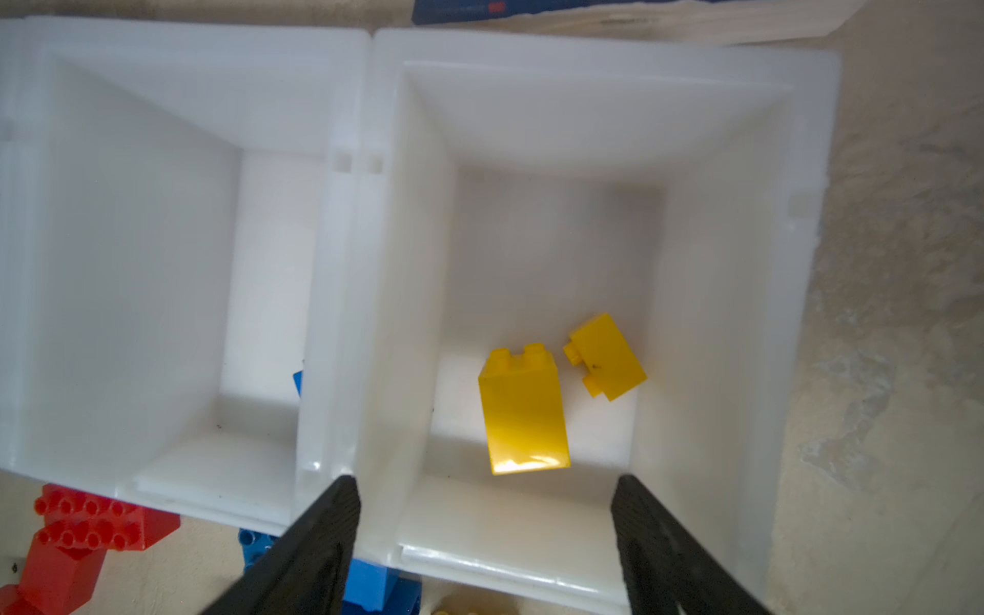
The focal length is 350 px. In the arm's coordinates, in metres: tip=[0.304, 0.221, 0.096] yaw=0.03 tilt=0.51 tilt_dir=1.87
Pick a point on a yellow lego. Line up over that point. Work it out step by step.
Yellow lego: at (517, 381)
Where the gripper would land: (500, 439)
Error right in the image ≈ 0.007 m
Error up in the image ≈ 0.022 m
Image right, in the arm's axes = (cos(yaw), sin(yaw)) = (cos(0.03), sin(0.03)) = (1.000, 0.030)
Image up, in the arm's axes = (-sin(yaw), cos(yaw)) = (-0.030, 1.000)
Move = error right × image right + error up × image up = 0.007 × (1.000, 0.030) + 0.022 × (-0.030, 1.000) = (0.006, 0.022) m
Target = tip + move = (0.304, 0.221) + (0.006, 0.022) = (0.310, 0.243) m
Length of the move = √(0.006² + 0.022²) = 0.023 m
Lined up before moving (within 0.02 m)? 0.023 ≥ 0.02, so no
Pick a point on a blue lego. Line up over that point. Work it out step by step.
Blue lego: at (408, 594)
Where the gripper would land: (500, 439)
Error right in the image ≈ -0.051 m
Error up in the image ≈ -0.085 m
Image right, in the arm's axes = (cos(yaw), sin(yaw)) = (cos(0.03), sin(0.03)) = (1.000, 0.030)
Image up, in the arm's axes = (-sin(yaw), cos(yaw)) = (-0.030, 1.000)
Move = error right × image right + error up × image up = -0.051 × (1.000, 0.030) + (-0.085) × (-0.030, 1.000) = (-0.048, -0.087) m
Target = tip + move = (0.304, 0.221) + (-0.048, -0.087) = (0.256, 0.134) m
Length of the move = √((-0.048)² + (-0.087)²) = 0.099 m
Lined up before moving (within 0.02 m)? 0.099 ≥ 0.02, so no
